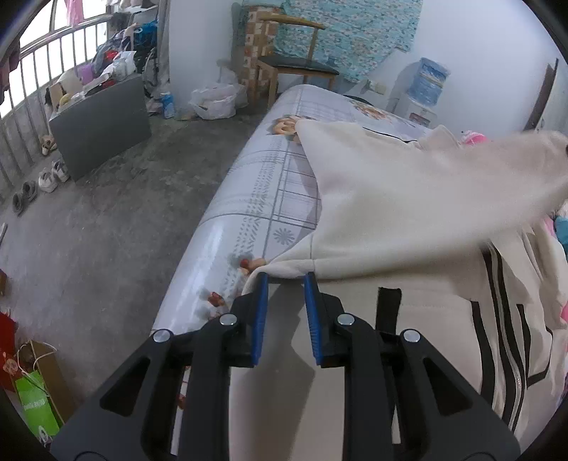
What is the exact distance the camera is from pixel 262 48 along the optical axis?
1176 mm

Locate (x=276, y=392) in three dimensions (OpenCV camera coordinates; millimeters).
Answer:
(-4, 86, 88)

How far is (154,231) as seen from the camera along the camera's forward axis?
681 mm

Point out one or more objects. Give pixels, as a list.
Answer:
- green paper bag (37, 404)

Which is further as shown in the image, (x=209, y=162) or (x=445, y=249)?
(x=209, y=162)

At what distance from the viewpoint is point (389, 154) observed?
24.2cm

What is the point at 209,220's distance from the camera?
173mm

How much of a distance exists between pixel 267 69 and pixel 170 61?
30.03 inches

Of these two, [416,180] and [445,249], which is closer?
[445,249]

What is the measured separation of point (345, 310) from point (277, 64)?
46.77 inches

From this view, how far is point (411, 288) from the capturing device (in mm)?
132

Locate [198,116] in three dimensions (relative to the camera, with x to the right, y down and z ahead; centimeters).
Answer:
(-55.9, -70.7, 120.5)

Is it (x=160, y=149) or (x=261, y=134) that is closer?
(x=261, y=134)

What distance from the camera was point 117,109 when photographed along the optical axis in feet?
2.393

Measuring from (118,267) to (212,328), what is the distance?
0.747 m

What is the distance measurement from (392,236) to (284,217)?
0.276 feet

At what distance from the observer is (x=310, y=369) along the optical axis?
0.315ft

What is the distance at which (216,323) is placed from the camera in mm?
71
